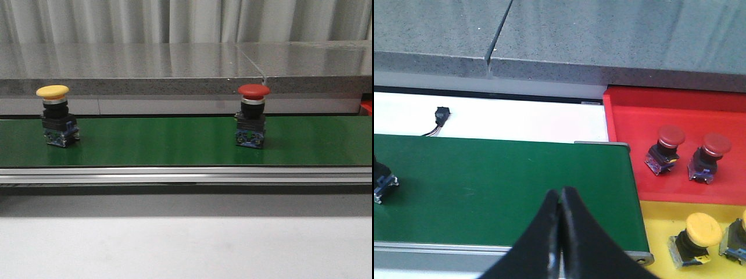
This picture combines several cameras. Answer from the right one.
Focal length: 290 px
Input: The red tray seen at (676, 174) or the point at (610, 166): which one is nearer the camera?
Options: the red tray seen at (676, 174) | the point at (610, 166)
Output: the point at (610, 166)
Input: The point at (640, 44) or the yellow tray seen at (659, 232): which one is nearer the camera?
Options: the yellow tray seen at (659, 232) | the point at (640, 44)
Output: the yellow tray seen at (659, 232)
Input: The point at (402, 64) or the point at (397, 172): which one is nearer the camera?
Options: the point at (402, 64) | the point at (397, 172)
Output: the point at (397, 172)
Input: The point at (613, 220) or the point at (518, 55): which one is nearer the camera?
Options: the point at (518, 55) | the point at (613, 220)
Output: the point at (613, 220)
